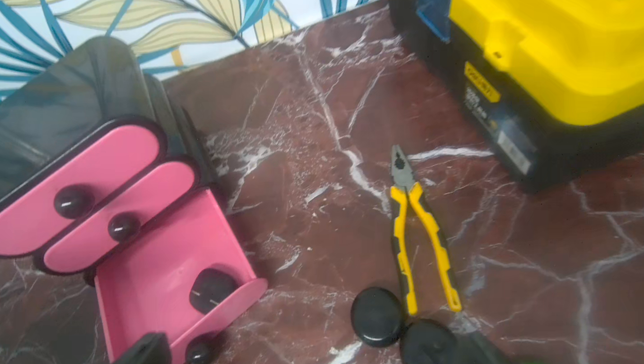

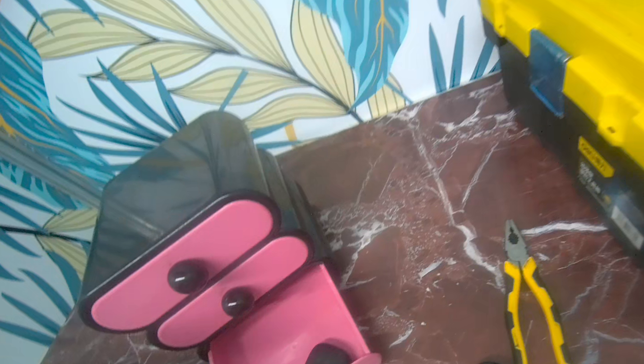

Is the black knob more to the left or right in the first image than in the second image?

Left.

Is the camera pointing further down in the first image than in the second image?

Yes.

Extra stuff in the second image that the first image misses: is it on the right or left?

Left.

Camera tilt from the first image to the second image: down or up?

Up.

